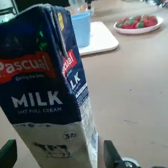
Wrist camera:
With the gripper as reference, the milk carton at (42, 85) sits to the left.
